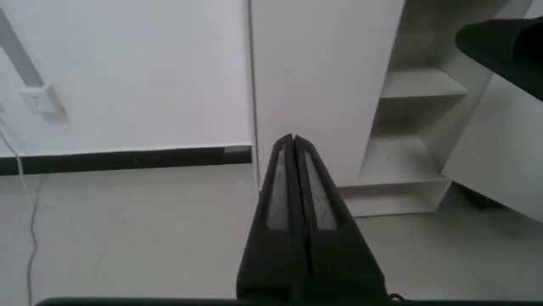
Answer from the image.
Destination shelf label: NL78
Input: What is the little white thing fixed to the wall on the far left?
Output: It looks like a white electrical outlet with a cable near it.
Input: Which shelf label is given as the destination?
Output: NL78
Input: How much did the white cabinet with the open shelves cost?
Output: Can't tell from the photo.
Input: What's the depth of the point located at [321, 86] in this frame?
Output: 18.0 inches
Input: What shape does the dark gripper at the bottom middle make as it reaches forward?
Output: It narrows to a point, a bit like a tall triangle.
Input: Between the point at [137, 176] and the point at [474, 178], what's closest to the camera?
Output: the point at [474, 178]
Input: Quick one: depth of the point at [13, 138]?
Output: 28.2 inches
